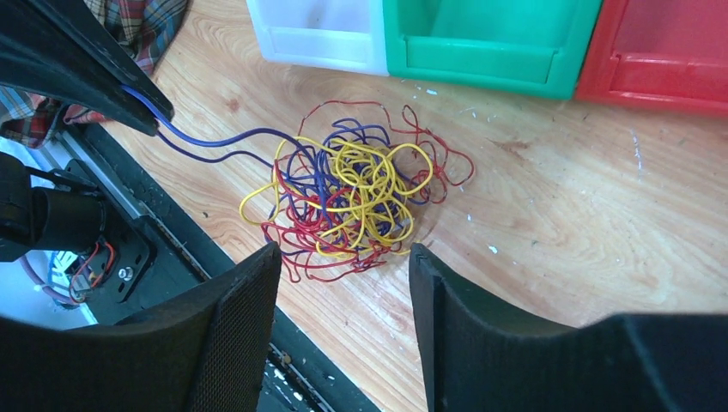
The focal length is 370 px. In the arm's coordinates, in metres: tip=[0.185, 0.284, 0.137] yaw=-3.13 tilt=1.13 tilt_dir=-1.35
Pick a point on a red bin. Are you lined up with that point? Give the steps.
Red bin: pixel (656, 63)
Going straight down, the gripper lands at: (422, 267)
Gap right in the picture ≈ 0.136 m
Gap up in the picture ≈ 0.096 m
Picture right, in the arm's axes = (cos(yaw), sin(yaw)) = (cos(-3.13), sin(-3.13)) = (-1.000, -0.012)
Picture up, in the arm's axes = (-sin(yaw), cos(yaw)) = (0.012, -1.000)
Move = gap right × picture right + gap up × picture up = 0.136 × (-1.000, -0.012) + 0.096 × (0.012, -1.000) = (-0.135, -0.098) m
Target = tip + move = (0.185, 0.284) + (-0.135, -0.098) = (0.050, 0.186) m
Length of the move = √((-0.135)² + (-0.098)²) = 0.167 m
Lined up (within 0.02 m)? 0.167 ≥ 0.02, so no
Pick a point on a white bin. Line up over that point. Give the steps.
White bin: pixel (319, 33)
Going straight down, the gripper lands at: (422, 267)
Gap right in the picture ≈ -0.060 m
Gap up in the picture ≈ 0.172 m
Picture right, in the arm's axes = (cos(yaw), sin(yaw)) = (cos(-3.13), sin(-3.13)) = (-1.000, -0.012)
Picture up, in the arm's axes = (-sin(yaw), cos(yaw)) = (0.012, -1.000)
Move = gap right × picture right + gap up × picture up = -0.060 × (-1.000, -0.012) + 0.172 × (0.012, -1.000) = (0.062, -0.171) m
Target = tip + move = (0.185, 0.284) + (0.062, -0.171) = (0.247, 0.113) m
Length of the move = √(0.062² + (-0.171)²) = 0.182 m
Lined up already (within 0.02 m)? 0.182 ≥ 0.02, so no
